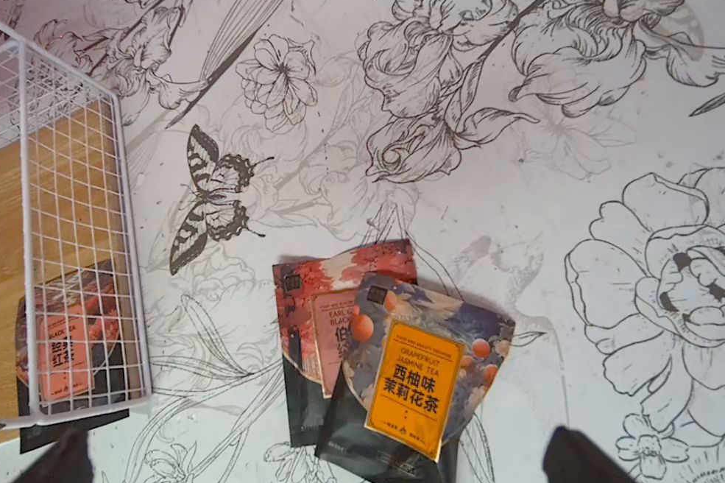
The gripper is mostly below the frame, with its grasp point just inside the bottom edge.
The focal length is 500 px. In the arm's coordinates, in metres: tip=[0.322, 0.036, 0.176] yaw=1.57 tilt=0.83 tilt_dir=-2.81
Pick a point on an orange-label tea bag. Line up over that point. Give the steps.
Orange-label tea bag: pixel (421, 356)
Where the gripper would land: (433, 398)
Offset right in the image ≈ -0.004 m
Offset up in the image ≈ 0.018 m
Image right, in the arm's axes = (cos(yaw), sin(yaw)) = (cos(1.57), sin(1.57)) = (0.001, 1.000)
Image up, in the arm's axes = (-sin(yaw), cos(yaw)) = (-1.000, 0.001)
Move = offset right × image right + offset up × image up = -0.004 × (0.001, 1.000) + 0.018 × (-1.000, 0.001) = (-0.018, -0.004) m
Goal = tip + move = (0.322, 0.036) + (-0.018, -0.004) = (0.304, 0.032) m
Length of the move = √((-0.018)² + (-0.004)²) = 0.018 m
Lined up before the move (within 0.02 m)? 0.018 < 0.02, so yes
